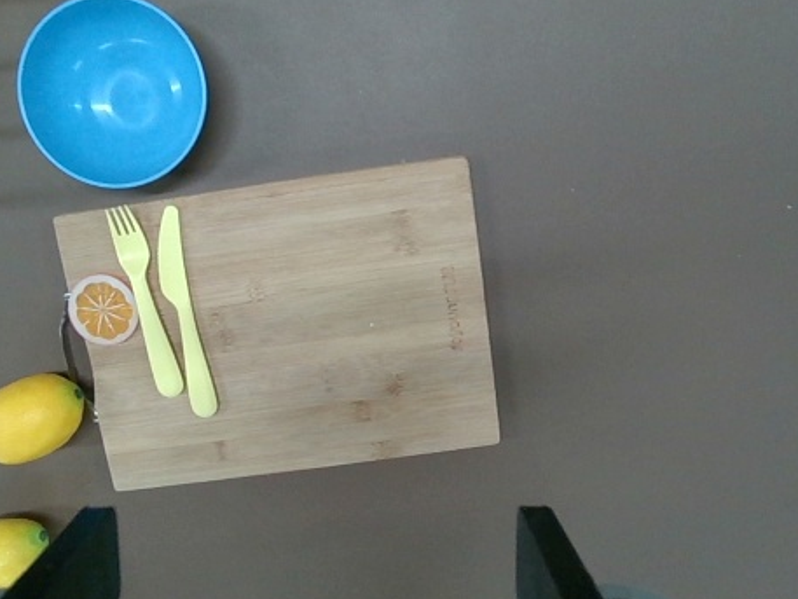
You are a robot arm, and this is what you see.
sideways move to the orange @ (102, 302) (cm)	19.9 to the left
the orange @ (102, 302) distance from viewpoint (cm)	54.2
